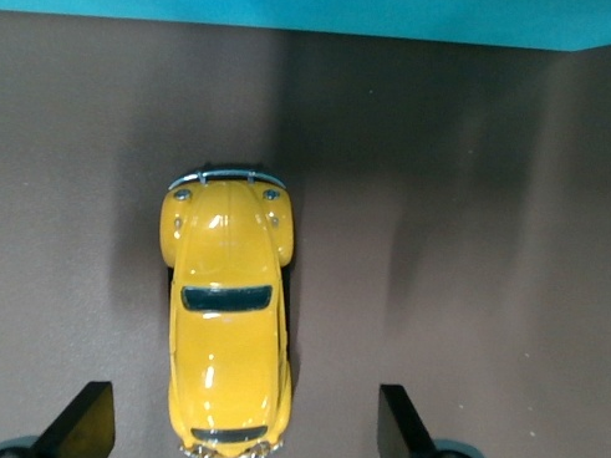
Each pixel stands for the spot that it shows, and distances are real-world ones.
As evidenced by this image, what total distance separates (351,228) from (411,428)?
3.46 inches

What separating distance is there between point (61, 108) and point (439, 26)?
139mm

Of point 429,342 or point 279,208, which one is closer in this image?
point 279,208

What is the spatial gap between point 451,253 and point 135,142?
0.133 m

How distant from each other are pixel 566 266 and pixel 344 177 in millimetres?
103

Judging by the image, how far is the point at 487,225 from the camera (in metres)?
0.201

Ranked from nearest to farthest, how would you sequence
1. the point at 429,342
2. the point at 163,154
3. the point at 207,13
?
the point at 207,13 < the point at 163,154 < the point at 429,342

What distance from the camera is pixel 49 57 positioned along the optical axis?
0.561ft

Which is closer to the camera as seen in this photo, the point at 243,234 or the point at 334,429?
the point at 243,234

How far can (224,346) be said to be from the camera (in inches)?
6.44

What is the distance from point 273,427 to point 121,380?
6.6 cm

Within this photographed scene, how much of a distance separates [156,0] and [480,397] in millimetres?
201

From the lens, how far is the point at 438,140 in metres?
0.193

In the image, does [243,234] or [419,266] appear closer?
[243,234]

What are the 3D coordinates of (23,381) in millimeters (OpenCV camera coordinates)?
(-114, 62, 188)

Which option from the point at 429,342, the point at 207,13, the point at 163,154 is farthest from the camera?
the point at 429,342

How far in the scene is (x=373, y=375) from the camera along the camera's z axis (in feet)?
0.674

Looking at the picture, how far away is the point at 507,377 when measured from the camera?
212 millimetres

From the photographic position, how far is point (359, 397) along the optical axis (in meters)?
0.206

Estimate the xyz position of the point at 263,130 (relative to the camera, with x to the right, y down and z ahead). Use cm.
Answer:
(-1.6, -3.8, 18.5)

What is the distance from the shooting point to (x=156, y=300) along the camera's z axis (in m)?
0.190

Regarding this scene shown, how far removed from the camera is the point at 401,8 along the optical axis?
146mm

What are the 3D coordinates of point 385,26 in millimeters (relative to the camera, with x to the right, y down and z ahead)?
(28, -71, 169)
